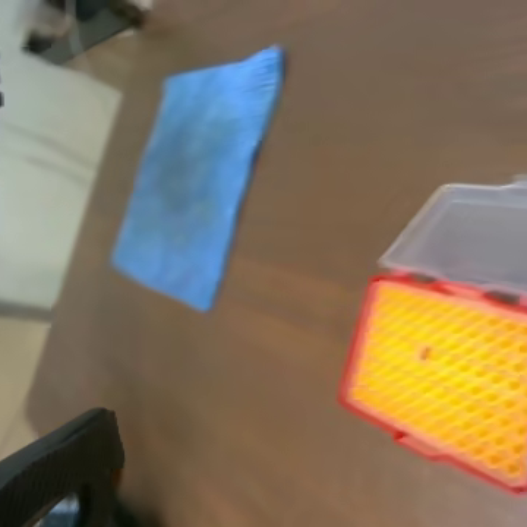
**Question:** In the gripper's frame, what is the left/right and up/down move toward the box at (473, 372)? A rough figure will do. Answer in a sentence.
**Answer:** Go 7 cm to the right and 9 cm down.

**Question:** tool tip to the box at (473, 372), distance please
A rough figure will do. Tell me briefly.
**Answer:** 16 cm.

